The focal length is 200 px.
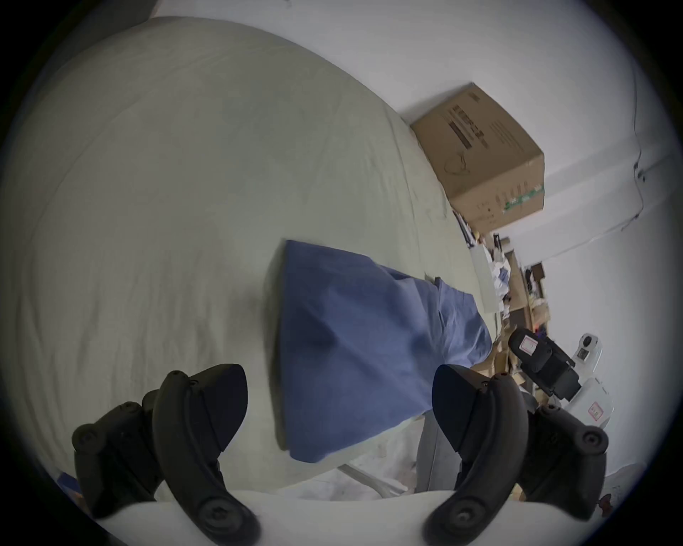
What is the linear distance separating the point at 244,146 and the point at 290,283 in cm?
15.3

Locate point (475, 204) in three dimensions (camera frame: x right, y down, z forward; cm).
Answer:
(61.0, -31.7, 76.4)

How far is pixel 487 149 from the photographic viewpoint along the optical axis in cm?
61.0

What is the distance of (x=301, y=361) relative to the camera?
13.9 centimetres

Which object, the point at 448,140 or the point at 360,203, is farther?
the point at 448,140

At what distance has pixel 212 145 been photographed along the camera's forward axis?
0.143 m

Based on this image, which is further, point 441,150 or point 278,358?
point 441,150

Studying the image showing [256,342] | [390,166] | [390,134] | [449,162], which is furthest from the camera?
[449,162]

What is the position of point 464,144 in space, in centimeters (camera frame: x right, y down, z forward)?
(56.4, -59.3, 69.2)

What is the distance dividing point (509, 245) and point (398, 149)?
8.820 feet

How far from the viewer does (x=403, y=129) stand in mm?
707

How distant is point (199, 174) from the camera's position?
130mm

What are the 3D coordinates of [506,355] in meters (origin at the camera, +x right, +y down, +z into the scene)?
(1.130, 0.561, 1.014)

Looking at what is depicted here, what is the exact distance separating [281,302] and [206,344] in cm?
6.5

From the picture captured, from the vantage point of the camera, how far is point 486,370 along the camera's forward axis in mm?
988

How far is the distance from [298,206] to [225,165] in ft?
0.276

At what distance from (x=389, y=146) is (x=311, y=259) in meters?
0.454

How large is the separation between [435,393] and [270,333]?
4.53 inches

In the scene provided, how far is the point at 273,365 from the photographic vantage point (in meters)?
0.132

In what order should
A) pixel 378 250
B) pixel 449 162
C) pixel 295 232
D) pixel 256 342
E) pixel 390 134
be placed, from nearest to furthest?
pixel 256 342 → pixel 295 232 → pixel 378 250 → pixel 390 134 → pixel 449 162

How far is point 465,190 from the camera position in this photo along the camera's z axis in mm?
699

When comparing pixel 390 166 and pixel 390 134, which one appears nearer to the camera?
pixel 390 166

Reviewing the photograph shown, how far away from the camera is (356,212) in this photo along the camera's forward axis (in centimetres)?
25.4
